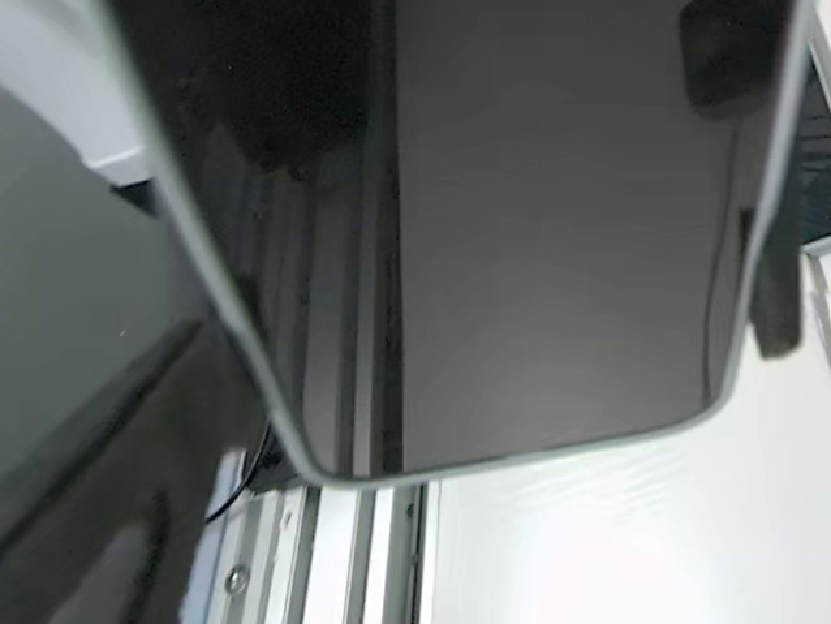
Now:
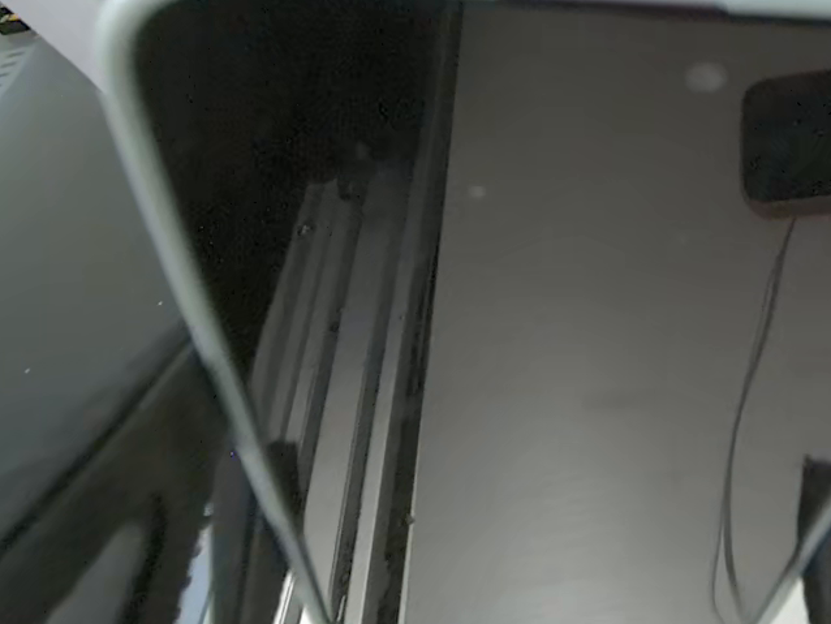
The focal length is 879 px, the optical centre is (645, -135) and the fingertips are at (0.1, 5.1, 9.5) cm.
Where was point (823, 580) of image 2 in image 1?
[763, 298]
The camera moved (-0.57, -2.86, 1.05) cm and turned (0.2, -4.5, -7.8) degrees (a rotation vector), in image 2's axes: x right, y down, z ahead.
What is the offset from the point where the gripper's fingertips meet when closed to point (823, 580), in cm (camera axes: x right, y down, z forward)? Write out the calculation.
In image 1: (763, 298)
Lens distortion: small
Without the rotation = (763, 298) rotated by (-0.2, 4.5, 7.8) degrees = (773, 324)
Shift in y = 324 - 580 = -256 px
Pixels from centre = 324 - (-135) = 459 px
Depth = (focal length · move down - pixels from centre · move ahead) / shift = (879 · (-2.86) - 459 · 1.05) / (-256) = (-2513.94 - 481.95) / (-256) = -2995.89 / (-256) = 11.7 cm
Right of the camera ≈ 2.4 cm
Down from the camera ≈ 8.9 cm
Offset = (right, down, depth) - fingertips = (2.4, 8.9, 11.7) - (0.1, 5.1, 9.5) = (2.3, 3.8, 2.2) cm
Between the fingers? no
